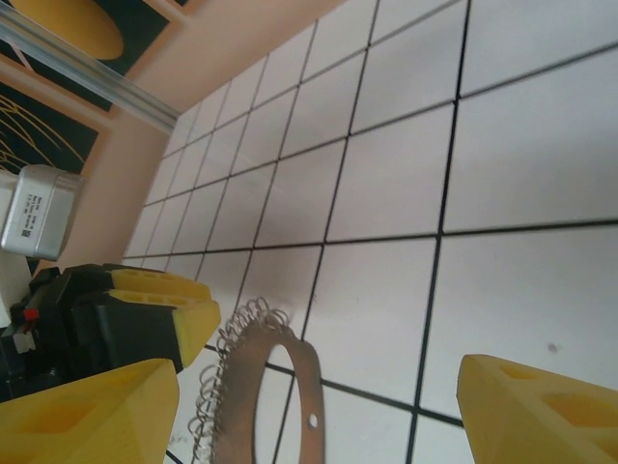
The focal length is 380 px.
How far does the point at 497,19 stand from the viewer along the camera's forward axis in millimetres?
261

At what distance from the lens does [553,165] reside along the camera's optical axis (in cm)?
19.8

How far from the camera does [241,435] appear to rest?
0.29 m

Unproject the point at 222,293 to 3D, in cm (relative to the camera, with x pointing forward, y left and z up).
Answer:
(38.9, 8.8, -5.8)

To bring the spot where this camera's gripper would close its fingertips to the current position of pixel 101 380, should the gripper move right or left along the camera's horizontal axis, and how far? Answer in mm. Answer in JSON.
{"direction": "left", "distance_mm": 45}

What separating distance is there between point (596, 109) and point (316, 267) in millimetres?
199

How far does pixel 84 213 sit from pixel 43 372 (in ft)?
1.95

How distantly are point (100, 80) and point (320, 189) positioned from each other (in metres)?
0.60

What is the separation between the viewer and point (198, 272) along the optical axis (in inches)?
17.50

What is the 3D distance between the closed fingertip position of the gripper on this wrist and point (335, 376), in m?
0.17

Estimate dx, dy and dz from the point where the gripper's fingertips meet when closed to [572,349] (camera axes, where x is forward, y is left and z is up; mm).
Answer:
(70, -112, -15)

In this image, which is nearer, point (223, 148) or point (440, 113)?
point (440, 113)

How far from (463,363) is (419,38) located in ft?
0.99

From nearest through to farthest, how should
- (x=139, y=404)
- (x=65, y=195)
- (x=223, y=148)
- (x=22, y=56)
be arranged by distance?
(x=139, y=404), (x=65, y=195), (x=223, y=148), (x=22, y=56)

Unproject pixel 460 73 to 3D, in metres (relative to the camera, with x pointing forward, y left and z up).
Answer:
(0.268, -0.107, 0.115)

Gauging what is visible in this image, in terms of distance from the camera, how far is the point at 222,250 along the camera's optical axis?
1.386 ft

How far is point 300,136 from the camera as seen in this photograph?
1.287 ft

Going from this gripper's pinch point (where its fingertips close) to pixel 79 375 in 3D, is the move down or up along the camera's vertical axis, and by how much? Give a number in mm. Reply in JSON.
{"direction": "down", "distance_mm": 34}

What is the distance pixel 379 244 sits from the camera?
263 mm

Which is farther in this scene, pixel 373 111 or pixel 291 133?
pixel 291 133

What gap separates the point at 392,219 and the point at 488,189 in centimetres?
6.5

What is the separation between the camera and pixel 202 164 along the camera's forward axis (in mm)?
565

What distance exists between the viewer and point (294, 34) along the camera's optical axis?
1.652ft

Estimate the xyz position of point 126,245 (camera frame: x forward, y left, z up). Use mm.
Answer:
(721, 345, -17)

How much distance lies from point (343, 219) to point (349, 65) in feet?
0.57

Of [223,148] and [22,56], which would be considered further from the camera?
[22,56]

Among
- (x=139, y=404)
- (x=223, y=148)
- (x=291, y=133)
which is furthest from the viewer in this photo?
(x=223, y=148)
